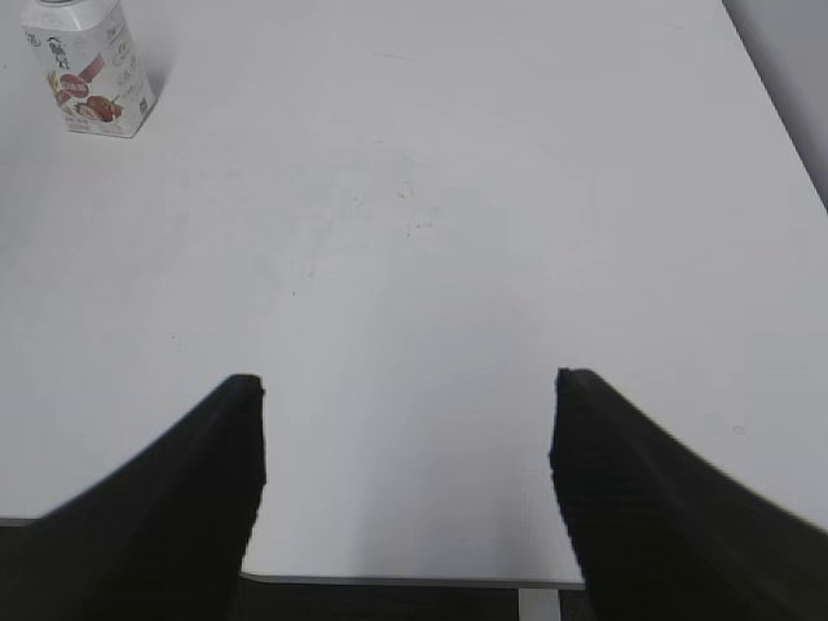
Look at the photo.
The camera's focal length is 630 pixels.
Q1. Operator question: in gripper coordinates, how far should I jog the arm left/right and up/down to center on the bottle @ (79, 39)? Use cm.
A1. left 21.0 centimetres and up 4.7 centimetres

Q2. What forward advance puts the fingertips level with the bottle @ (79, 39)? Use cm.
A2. 35.5 centimetres

